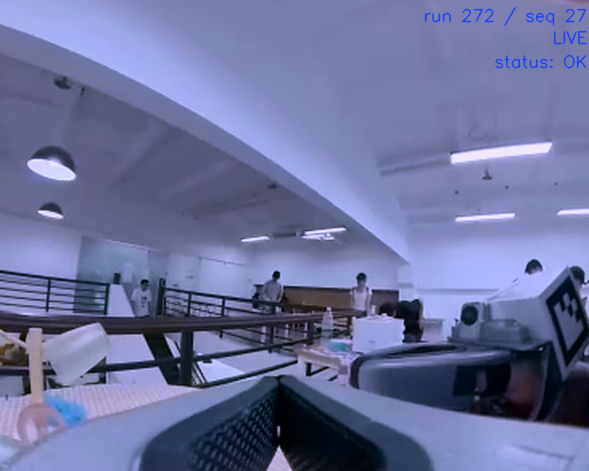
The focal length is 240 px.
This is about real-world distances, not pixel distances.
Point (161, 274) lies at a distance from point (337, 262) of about 5.06 m.
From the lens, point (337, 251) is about 6.59 m away.
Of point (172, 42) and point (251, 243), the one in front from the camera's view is point (172, 42).
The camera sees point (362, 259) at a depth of 6.35 m.
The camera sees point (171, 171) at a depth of 4.96 m.
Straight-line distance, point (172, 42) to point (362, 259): 6.03 m.
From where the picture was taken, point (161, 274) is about 6.50 m away.
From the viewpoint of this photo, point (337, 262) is 6.49 m away.
